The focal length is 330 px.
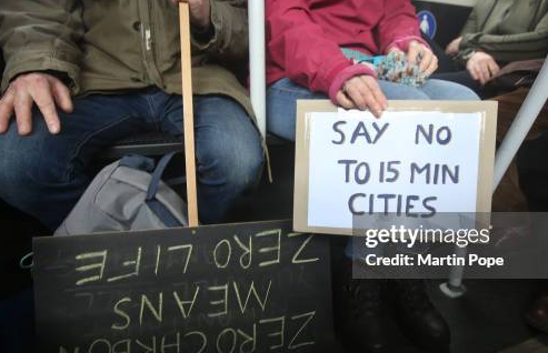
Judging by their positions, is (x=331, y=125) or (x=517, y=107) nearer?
(x=331, y=125)

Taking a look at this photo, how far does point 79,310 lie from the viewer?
1.65 ft

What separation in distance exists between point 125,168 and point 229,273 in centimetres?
24

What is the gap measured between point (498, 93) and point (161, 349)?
1010mm

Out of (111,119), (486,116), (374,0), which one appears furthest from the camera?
(374,0)

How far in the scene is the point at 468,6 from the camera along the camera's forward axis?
1.26 metres

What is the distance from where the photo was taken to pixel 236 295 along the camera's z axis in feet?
1.78

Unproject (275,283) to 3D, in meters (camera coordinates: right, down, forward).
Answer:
(0.00, 0.18, 0.55)

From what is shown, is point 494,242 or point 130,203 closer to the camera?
point 130,203

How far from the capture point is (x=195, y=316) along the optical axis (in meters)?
0.54

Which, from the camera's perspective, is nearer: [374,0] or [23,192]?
[23,192]

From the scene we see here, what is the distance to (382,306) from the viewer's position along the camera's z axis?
726 mm

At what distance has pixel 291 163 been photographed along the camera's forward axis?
3.59 feet

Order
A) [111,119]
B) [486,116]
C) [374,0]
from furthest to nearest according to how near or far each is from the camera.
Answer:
[374,0], [111,119], [486,116]

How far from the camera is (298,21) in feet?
2.01

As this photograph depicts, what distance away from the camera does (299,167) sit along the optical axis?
52 cm

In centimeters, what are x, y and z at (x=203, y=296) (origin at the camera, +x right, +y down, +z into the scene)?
(-11, 19, 53)

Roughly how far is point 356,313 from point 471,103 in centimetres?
43

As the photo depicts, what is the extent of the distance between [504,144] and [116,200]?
724 millimetres

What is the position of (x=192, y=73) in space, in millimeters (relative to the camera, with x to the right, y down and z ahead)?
(-154, -197, 638)

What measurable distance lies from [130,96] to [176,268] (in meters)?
0.33

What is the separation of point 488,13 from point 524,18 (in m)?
0.17

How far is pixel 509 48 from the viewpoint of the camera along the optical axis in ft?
2.98
